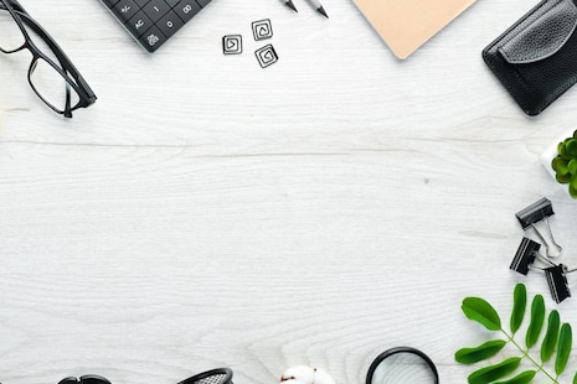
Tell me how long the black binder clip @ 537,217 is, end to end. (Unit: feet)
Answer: 0.2ft.
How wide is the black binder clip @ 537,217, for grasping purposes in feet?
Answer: 0.1ft.
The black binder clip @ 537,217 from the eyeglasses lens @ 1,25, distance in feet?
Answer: 1.7ft.
